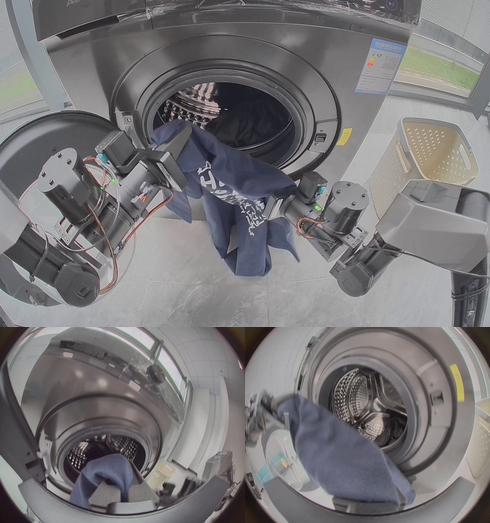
Input: Say the depth of the dark garment at (395, 429). Roughly is fine.
Output: Roughly 0.26 m
Input: Estimate how far from the lens the spot at (390, 377) is. Roughly is fine.
Output: Roughly 0.08 m
Input: what's the real distance the spot at (400, 465) to the dark garment at (395, 429)
Roughly is fine.
Output: Roughly 0.15 m
